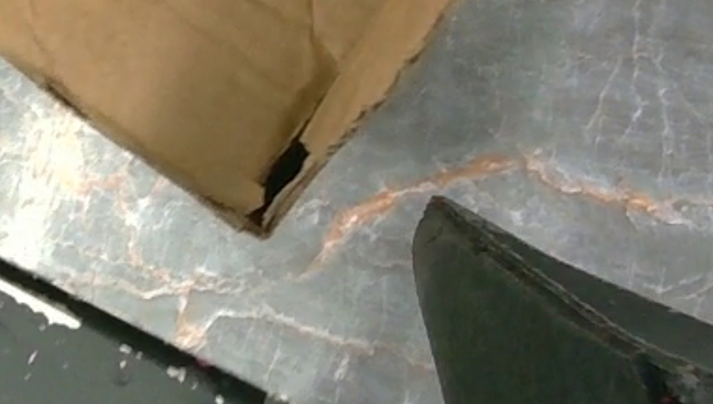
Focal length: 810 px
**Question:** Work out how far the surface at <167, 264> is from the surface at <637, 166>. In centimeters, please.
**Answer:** 16.7

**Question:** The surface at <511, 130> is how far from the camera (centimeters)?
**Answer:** 29.4

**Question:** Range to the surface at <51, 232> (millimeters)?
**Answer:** 304

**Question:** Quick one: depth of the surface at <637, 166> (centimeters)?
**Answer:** 29.5

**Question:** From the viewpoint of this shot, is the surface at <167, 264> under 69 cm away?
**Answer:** Yes

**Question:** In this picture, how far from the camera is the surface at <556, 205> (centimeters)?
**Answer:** 29.8

